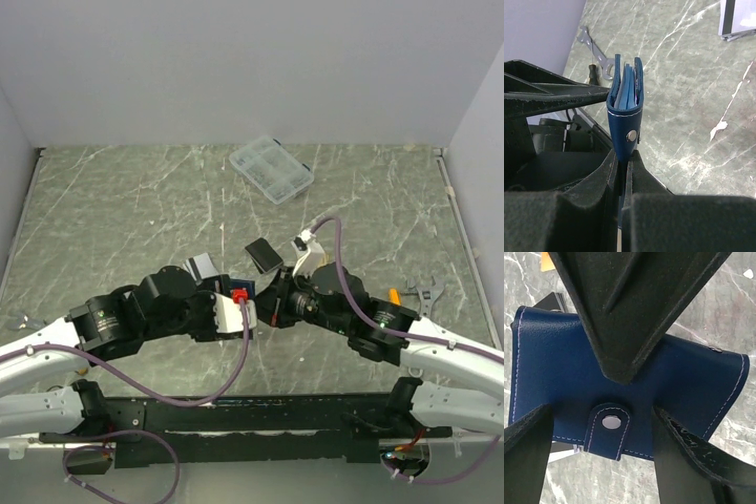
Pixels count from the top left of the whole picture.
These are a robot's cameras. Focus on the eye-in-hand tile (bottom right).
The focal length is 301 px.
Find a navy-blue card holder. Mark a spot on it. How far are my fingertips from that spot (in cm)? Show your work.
Where the fingertips would meet: pixel (601, 411), depth ≈ 14.9 cm
Navy-blue card holder: pixel (549, 368), depth ≈ 13.9 cm
Ahead = object depth - fingertip depth = 13.9 - 14.9 = -1.0 cm
Right of the fingertips ≈ -2.4 cm
Down from the fingertips ≈ -2.1 cm
Total distance = √(ahead² + right² + down²) = √((-1.0)² + (-2.4)² + (-2.1)²) = 3.3 cm
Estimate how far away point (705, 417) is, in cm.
14.3
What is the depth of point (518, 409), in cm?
15.4
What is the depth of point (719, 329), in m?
0.316
